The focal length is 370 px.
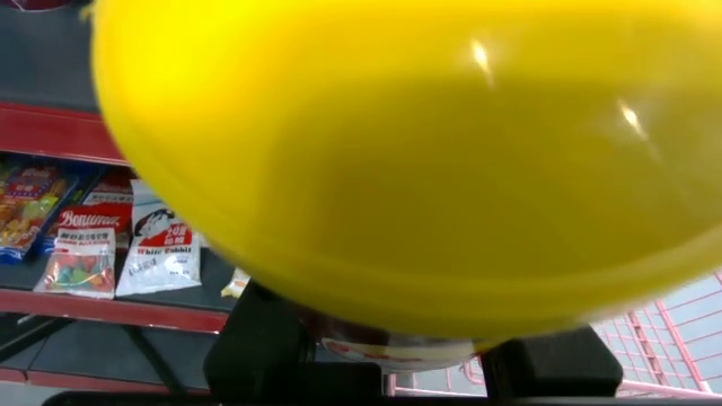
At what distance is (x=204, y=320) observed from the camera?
63.0 cm

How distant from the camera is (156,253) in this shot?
2.098 feet

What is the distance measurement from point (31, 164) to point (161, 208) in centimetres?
30.3

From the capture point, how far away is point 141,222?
657mm

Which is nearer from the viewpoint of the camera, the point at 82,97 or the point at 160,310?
the point at 82,97

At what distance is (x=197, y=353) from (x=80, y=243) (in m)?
0.446

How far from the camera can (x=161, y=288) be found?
626 millimetres

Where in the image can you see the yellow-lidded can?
(417, 147)

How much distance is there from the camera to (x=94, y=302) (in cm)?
61.8

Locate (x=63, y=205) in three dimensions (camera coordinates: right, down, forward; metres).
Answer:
(-0.548, 0.002, 0.688)

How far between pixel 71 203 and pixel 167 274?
0.251 m

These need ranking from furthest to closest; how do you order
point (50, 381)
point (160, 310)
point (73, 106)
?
point (50, 381) > point (160, 310) > point (73, 106)

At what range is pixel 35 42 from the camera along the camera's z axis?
1.151 feet

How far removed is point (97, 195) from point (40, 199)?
0.091 metres

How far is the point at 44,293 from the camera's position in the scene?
61.3 centimetres

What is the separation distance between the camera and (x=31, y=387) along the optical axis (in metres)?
0.943

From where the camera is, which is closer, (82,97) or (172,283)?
(82,97)

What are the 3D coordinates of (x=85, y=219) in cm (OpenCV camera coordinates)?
(-48.4, 2.6, 65.5)
